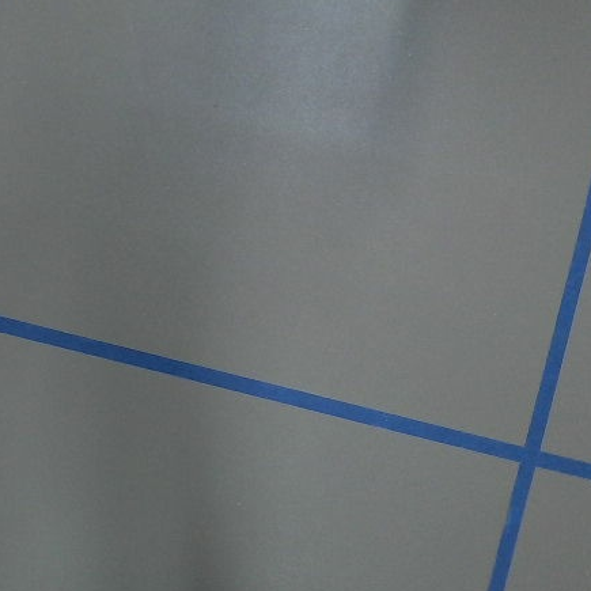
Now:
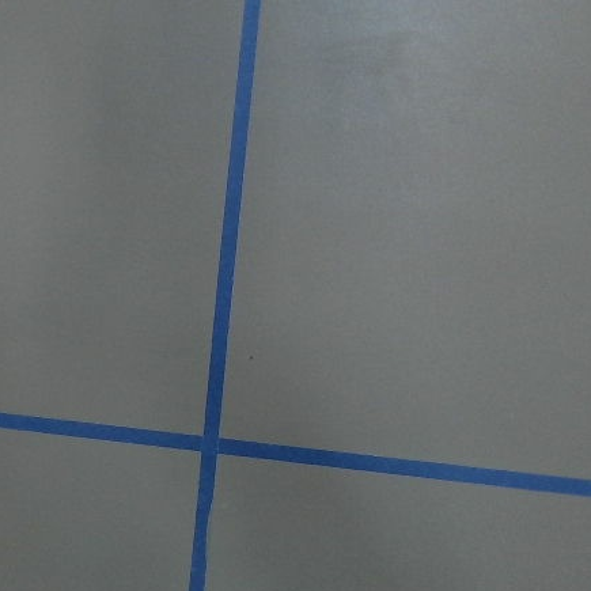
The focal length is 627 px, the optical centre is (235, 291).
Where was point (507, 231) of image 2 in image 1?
[225, 136]
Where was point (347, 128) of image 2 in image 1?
[91, 10]
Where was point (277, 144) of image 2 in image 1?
[22, 14]
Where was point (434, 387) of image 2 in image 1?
[133, 274]
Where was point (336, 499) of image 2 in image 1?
[22, 370]
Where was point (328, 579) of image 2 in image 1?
[1, 448]
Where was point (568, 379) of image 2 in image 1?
[258, 285]
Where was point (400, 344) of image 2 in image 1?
[108, 228]
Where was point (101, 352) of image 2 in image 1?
out of view
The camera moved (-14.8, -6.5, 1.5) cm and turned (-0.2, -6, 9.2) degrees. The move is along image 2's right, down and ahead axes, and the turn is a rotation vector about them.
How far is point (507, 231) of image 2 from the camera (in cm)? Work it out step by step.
Same point in image 1: (225, 136)
Lens distortion: small
Corrected for the turn = (225, 136) rotated by (0.2, 6, -9.2) degrees = (266, 132)
Disparity in x = 266 - 507 = -241 px
Pixels from centre = 266 - 235 = 31 px
Depth = (focal length × move right - pixels from centre × move ahead) / disparity = (627 × (-14.8) - 31 × 1.5) / (-241) = (-9279.6 - 46.5) / (-241) = -9326.1 / (-241) = 38.7 cm
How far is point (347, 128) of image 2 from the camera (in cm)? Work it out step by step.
Same point in image 1: (91, 10)
Lens distortion: small
Corrected for the turn = (91, 10) rotated by (0.2, 6, -9.2) degrees = (116, 34)
Disparity in x = 116 - 347 = -231 px
Pixels from centre = 116 - 235 = -119 px
Depth = (focal length × move right - pixels from centre × move ahead) / disparity = (627 × (-14.8) - (-119) × 1.5) / (-231) = (-9279.6 - (-178.5)) / (-231) = -9101.1 / (-231) = 39.4 cm
